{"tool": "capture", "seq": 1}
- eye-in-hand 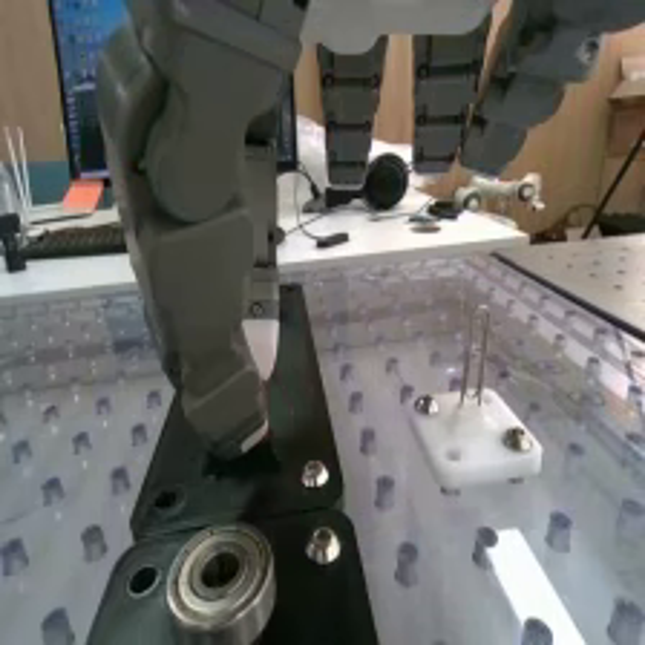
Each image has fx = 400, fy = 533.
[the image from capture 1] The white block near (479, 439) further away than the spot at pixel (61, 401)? no
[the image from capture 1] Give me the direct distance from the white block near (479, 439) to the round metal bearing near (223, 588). 103 mm
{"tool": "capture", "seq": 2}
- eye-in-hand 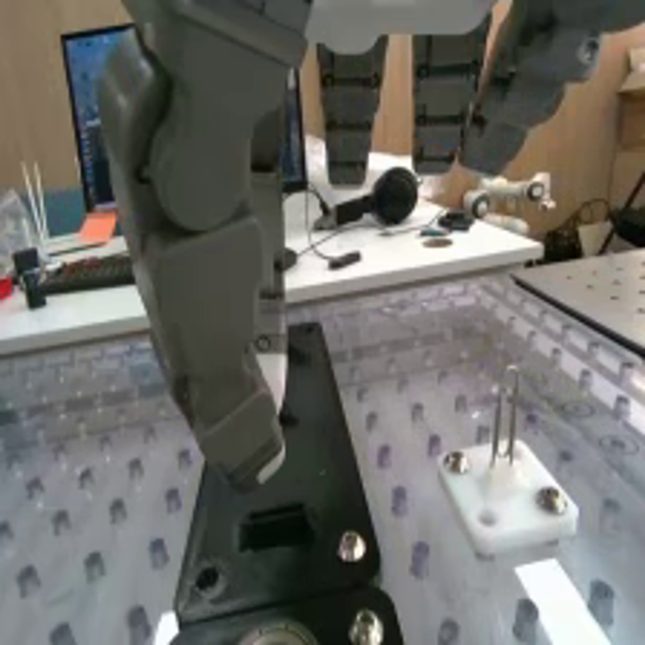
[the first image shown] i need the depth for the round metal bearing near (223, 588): 84 mm
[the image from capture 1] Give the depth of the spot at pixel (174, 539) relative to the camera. 117 mm
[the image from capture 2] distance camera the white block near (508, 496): 150 mm
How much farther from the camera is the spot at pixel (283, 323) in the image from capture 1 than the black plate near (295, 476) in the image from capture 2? 74 mm
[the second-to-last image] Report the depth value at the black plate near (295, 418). 163 mm
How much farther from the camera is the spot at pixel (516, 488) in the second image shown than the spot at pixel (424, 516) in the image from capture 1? 22 mm
